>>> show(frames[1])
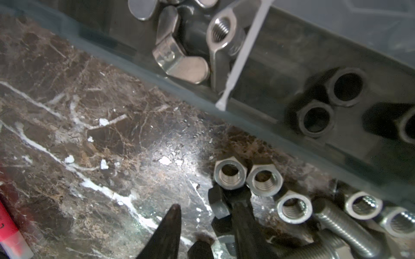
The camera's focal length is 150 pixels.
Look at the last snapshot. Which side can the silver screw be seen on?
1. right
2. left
1
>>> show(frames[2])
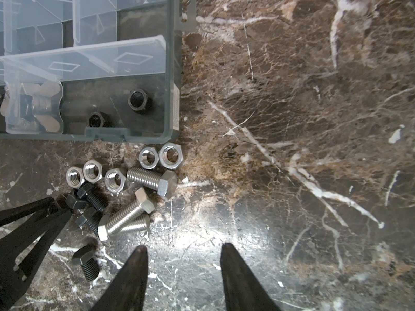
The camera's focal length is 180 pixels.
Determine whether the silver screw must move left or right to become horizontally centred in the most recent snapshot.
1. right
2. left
1
